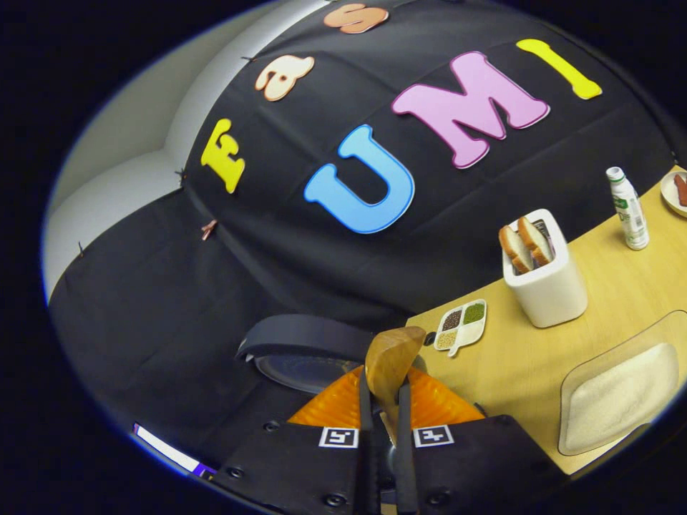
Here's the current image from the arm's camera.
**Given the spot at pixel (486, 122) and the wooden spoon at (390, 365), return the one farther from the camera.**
spot at pixel (486, 122)

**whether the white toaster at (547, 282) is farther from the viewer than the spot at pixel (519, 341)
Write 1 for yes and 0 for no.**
0

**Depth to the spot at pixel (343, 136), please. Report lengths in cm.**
59.3

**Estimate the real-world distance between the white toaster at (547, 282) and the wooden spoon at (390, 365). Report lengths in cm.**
32.0

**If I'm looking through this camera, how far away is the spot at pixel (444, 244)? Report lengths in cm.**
62.4

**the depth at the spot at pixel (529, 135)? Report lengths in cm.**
35.6

